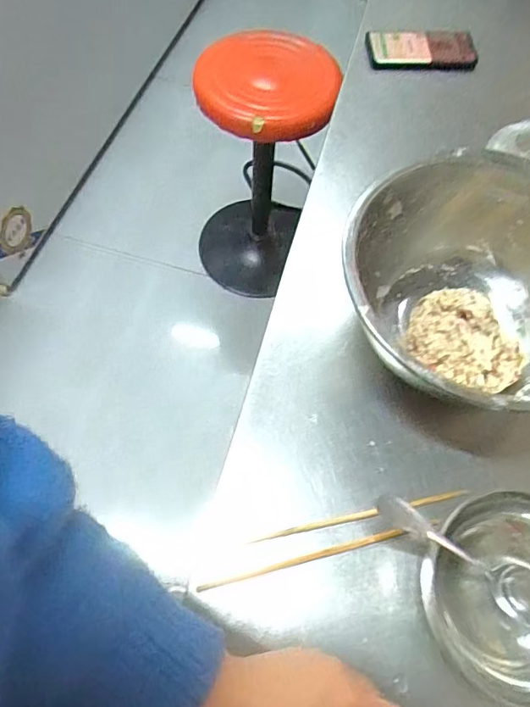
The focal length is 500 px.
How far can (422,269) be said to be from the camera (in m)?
0.588

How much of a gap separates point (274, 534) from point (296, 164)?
123.8 centimetres

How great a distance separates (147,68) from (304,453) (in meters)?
2.071

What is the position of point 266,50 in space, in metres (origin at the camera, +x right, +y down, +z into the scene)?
(0.003, -0.710, 1.177)

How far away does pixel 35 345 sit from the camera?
138.8 cm

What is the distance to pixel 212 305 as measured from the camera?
149.1cm

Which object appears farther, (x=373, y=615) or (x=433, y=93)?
(x=433, y=93)

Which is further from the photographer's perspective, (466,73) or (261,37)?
(261,37)

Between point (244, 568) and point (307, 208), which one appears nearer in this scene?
point (244, 568)

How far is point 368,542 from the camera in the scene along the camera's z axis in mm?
455

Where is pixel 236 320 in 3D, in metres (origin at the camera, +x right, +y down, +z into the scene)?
(-0.083, -0.098, 1.474)

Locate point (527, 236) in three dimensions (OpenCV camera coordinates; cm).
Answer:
(29.5, -13.1, 56.3)

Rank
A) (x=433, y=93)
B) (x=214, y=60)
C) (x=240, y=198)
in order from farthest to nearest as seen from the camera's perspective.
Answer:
(x=240, y=198), (x=214, y=60), (x=433, y=93)

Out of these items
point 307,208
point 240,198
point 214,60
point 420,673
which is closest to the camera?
point 420,673

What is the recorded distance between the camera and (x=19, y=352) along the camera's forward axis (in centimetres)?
136.0

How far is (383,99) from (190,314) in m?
0.905

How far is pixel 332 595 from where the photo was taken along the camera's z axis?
438mm

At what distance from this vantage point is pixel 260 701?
0.991ft

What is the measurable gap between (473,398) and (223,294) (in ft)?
3.763

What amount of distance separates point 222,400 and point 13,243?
2.287 ft

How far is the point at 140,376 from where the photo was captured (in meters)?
1.411

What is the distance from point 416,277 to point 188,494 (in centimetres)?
86.6

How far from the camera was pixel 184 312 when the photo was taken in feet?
4.959
